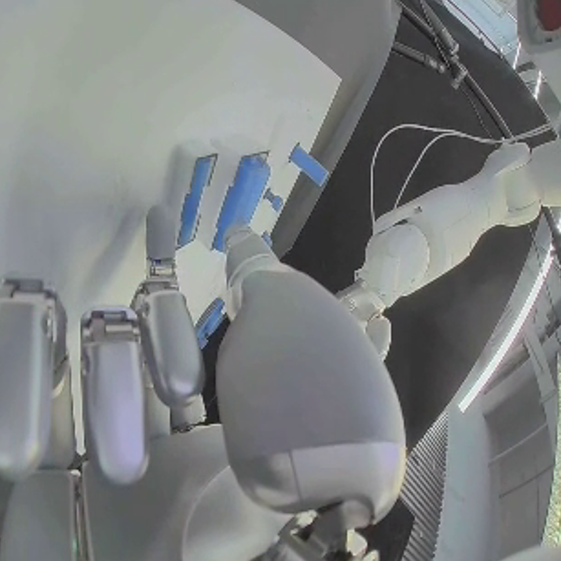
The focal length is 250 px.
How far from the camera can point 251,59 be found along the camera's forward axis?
0.127m

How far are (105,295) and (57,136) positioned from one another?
0.088 meters

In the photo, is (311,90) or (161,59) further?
(311,90)

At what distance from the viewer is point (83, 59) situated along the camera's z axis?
4.8 centimetres

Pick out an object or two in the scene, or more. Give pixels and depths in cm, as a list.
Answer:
- longer blue block (245, 200): 16.3 cm

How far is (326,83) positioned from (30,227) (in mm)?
304

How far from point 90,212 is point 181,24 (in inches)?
3.03

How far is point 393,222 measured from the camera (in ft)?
1.366

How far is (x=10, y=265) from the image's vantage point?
54 millimetres

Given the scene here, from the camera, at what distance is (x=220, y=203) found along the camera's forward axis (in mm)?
160

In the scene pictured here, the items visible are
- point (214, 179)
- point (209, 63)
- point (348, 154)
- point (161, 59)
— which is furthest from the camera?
point (348, 154)

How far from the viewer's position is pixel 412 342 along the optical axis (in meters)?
0.982

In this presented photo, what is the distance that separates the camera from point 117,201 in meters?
0.096

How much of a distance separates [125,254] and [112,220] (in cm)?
2.6

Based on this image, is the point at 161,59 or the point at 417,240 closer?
the point at 161,59

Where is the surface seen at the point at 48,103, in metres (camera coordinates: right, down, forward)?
(-0.068, -0.046, 0.045)

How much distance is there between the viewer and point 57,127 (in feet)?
0.170

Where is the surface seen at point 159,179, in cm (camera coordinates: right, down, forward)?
(-6.1, -4.3, 11.5)
